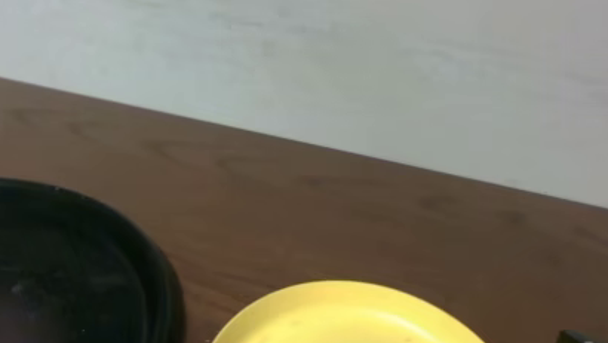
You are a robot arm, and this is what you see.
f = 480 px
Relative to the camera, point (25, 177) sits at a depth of 47 centimeters.
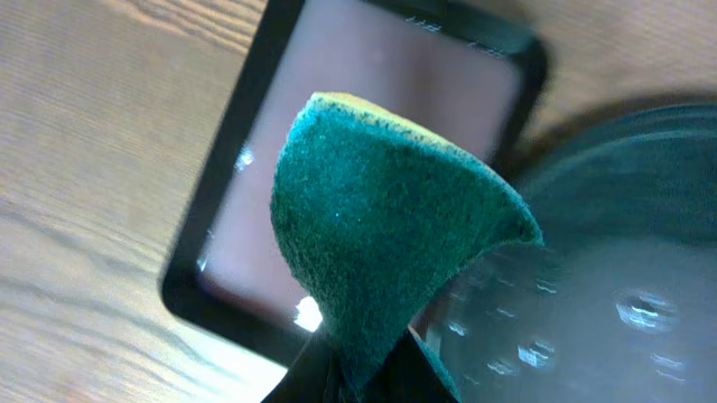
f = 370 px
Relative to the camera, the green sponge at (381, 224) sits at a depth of 6 centimeters.
